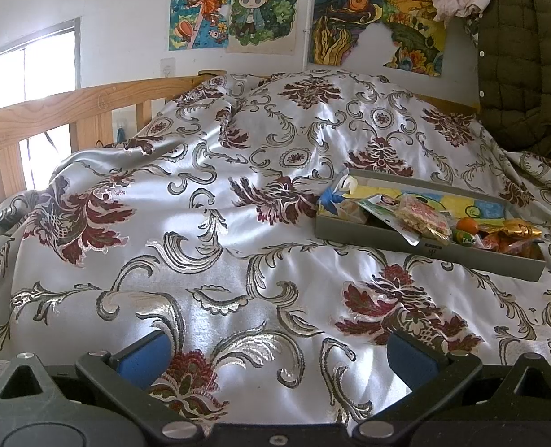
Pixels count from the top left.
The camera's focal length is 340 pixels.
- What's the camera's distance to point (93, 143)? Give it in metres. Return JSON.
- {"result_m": 0.558}
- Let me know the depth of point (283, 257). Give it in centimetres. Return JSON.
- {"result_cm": 38.3}
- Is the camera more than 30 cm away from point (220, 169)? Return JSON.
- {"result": true}
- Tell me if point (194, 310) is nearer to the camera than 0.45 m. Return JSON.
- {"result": true}
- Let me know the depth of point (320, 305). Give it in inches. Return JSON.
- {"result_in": 12.9}
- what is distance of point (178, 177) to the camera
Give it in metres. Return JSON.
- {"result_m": 0.426}
